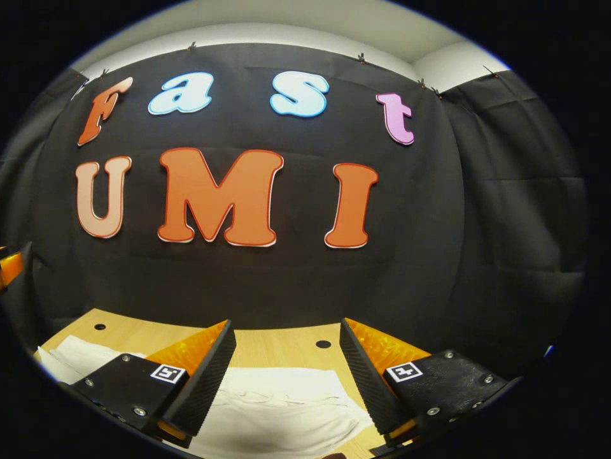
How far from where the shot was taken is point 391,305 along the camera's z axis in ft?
2.416

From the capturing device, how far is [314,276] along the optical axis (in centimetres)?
64.5

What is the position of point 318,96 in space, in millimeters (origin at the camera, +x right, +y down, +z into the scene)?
(56, -483, 523)

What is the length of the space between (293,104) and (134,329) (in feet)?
3.224

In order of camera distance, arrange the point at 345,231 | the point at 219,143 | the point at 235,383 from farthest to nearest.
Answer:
1. the point at 345,231
2. the point at 219,143
3. the point at 235,383

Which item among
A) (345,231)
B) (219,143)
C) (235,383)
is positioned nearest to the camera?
(235,383)

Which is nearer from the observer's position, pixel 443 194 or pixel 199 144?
pixel 199 144

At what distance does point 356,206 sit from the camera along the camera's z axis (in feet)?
2.072

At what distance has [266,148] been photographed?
0.506 metres

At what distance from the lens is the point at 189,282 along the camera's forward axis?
50.7 cm

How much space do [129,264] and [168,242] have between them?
170 millimetres

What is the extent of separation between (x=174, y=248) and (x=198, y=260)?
0.079m

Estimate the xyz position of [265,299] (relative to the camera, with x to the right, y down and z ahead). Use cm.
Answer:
(-12.3, 25.3, 60.5)

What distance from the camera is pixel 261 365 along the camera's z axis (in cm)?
43.5

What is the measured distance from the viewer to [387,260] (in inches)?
29.18

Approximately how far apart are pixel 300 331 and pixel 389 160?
774 mm

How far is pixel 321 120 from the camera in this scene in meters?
0.542

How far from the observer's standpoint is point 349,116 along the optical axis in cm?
57.2

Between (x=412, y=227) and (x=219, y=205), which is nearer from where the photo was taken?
(x=219, y=205)

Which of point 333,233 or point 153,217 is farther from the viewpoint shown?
point 333,233

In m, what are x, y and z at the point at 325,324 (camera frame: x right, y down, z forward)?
(0.089, 0.429, 0.730)

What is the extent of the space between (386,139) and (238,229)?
2.017ft

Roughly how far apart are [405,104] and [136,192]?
1042mm
